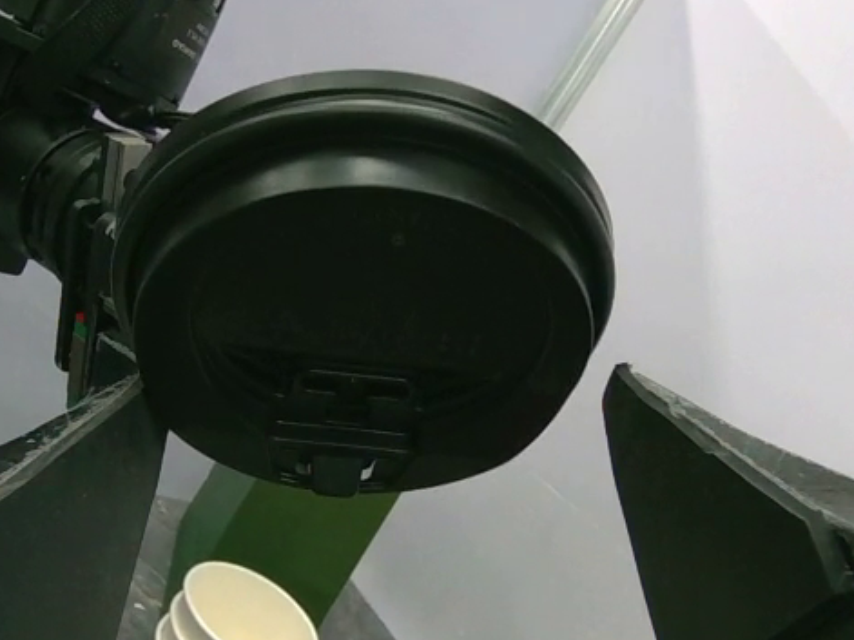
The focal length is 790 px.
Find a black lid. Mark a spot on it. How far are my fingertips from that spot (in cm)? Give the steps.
Where the fingertips would meet: pixel (383, 388), depth ≈ 15.0 cm
Black lid: pixel (365, 252), depth ≈ 11.8 cm
Forward = object depth − fingertip depth = 11.8 − 15.0 = -3.2 cm
Right of the fingertips ≈ -0.2 cm
Down from the fingertips ≈ -2.4 cm
Total distance = √(forward² + right² + down²) = √((-3.2)² + (-0.2)² + (-2.4)²) = 4.0 cm
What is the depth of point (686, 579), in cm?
10.9
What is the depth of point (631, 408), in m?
0.133
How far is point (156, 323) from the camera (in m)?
0.127
